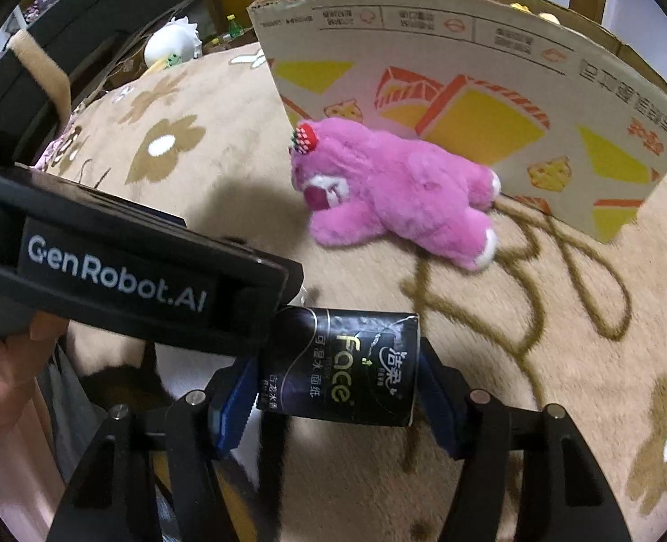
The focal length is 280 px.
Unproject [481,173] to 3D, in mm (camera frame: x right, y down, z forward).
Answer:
(77, -51, 123)

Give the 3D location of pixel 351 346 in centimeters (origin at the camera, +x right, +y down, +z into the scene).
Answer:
(0.7, 2.8, 10.2)

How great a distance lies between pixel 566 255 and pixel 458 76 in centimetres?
11.3

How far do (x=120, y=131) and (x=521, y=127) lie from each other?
511 millimetres

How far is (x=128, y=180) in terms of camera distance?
225 mm

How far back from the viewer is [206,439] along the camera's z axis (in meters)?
0.063

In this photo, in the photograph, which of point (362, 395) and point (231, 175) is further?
point (231, 175)

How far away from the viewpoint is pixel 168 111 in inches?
11.18

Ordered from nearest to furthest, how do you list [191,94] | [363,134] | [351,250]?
[363,134]
[351,250]
[191,94]

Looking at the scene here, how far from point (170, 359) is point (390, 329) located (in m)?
0.130

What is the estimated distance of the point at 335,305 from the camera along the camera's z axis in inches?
5.43

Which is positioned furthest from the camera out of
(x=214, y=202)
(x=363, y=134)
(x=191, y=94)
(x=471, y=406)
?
(x=191, y=94)

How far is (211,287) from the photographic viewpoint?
0.067 metres

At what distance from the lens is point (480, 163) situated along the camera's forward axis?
0.435 feet

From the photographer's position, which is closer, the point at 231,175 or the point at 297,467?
the point at 297,467

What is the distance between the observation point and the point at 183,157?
0.721 feet

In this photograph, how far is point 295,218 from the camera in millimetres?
164

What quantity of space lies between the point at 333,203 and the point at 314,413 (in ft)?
0.317

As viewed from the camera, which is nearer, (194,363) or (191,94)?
(194,363)

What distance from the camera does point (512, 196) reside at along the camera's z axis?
13.8cm

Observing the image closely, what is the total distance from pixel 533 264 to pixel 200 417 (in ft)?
0.535

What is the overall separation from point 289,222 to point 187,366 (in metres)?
0.105

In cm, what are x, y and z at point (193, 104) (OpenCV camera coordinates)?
(-17.6, -20.8, 27.3)
